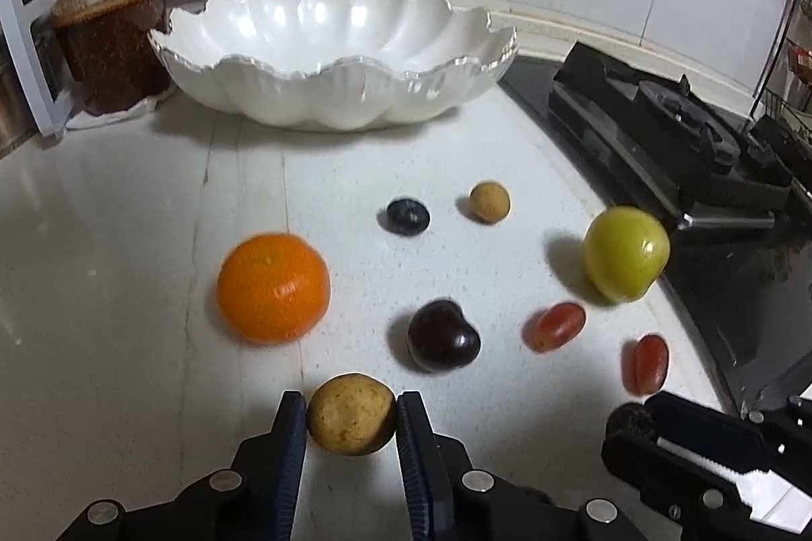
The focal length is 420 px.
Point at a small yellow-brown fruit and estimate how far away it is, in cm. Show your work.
Position in the image: (353, 410)
Endpoints: (352, 373), (352, 455)
Apparent size = 455 − 373 = 82 px
Actual size ≈ 2.4 cm
Depth = focal length × actual size / apparent size = 420 × 2.4 / 82 = 12.3 cm
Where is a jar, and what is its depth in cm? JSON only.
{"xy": [106, 12], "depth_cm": 21.8}
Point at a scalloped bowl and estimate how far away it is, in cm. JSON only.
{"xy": [319, 57], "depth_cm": 34.8}
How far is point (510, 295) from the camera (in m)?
0.189
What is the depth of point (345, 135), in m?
0.268
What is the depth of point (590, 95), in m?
0.287
